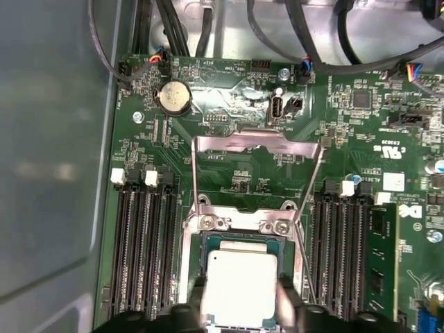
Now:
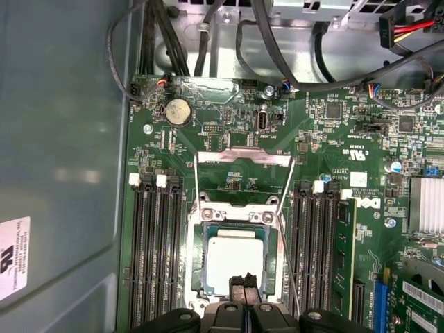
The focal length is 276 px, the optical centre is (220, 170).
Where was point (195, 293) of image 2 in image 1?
hidden
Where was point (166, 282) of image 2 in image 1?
[155, 307]
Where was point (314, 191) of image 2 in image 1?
[342, 194]
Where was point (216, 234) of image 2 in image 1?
[218, 247]
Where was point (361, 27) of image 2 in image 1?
[390, 6]
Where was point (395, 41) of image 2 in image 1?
[441, 11]
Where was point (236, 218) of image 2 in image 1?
[243, 228]
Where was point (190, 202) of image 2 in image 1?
[187, 206]
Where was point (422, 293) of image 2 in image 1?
out of view
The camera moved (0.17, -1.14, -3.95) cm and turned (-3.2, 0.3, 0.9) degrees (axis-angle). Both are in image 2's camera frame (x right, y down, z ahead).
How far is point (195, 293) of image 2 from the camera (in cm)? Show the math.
Same point in image 1: hidden, so can't triangulate
Depth by eye: about 21.3 cm
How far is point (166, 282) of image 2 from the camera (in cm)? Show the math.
Same point in image 1: (155, 307)
Lens distortion: small
Without the rotation = (155, 307) rotated by (3.2, -0.3, -0.9) degrees = (157, 289)
Disparity in x = 157 - 166 = -9 px, too small to triangulate
Depth by eye: about 21.5 cm
